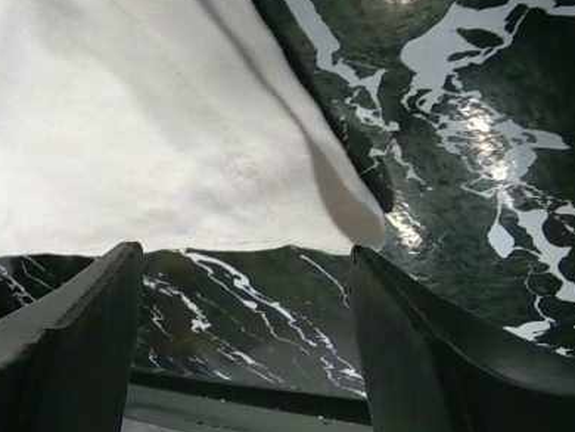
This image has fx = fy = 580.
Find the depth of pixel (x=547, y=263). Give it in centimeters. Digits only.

16.4

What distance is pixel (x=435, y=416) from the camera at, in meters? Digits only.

0.085

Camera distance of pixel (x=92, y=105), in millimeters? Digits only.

166

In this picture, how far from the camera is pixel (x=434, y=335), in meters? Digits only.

0.091

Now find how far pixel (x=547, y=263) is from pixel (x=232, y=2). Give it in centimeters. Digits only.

11.1

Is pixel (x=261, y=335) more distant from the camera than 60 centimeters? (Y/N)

N

